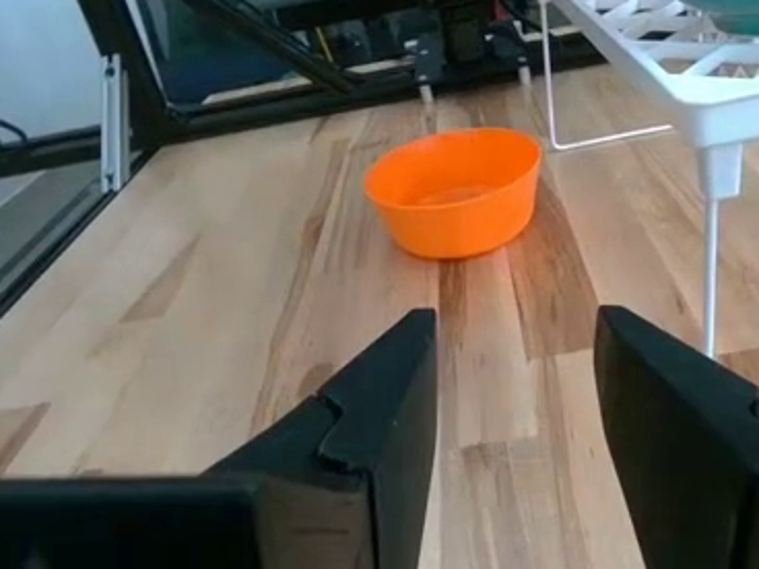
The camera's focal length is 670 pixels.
The orange bowl located at (454, 184) is located 40 cm from the end effector's fingertips.
